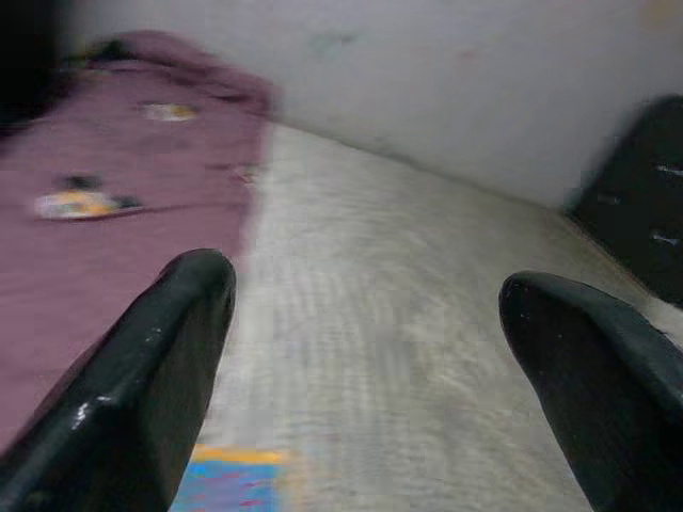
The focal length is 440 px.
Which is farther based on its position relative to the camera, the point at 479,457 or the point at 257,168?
the point at 257,168

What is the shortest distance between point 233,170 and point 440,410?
606 mm

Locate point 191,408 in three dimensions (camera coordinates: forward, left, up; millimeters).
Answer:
(78, 28, -28)

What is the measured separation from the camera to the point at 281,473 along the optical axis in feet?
1.472

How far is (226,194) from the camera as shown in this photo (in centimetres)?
81.7

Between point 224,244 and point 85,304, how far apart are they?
9.30 inches

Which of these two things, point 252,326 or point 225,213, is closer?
point 252,326

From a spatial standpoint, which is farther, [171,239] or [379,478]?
[171,239]

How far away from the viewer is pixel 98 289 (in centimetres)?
52.6

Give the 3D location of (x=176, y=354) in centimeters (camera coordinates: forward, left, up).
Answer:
(6.8, 2.6, -1.6)

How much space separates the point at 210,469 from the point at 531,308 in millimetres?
412

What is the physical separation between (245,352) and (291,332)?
0.081 m

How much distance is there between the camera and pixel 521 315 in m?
0.095

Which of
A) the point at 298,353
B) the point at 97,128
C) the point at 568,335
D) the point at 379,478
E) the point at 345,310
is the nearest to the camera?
the point at 568,335

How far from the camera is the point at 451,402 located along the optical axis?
0.623 meters

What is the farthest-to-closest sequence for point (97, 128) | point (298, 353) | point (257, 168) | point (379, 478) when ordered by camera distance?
1. point (257, 168)
2. point (97, 128)
3. point (298, 353)
4. point (379, 478)

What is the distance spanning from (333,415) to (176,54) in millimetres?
1006

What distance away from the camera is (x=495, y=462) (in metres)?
0.563

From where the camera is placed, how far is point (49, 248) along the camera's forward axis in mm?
554

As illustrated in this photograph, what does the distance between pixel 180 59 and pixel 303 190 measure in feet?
1.639

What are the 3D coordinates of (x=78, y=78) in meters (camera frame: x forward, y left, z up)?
(1.034, 0.639, 0.423)

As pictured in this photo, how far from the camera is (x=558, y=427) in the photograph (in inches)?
3.21

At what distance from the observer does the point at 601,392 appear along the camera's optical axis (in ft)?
0.224
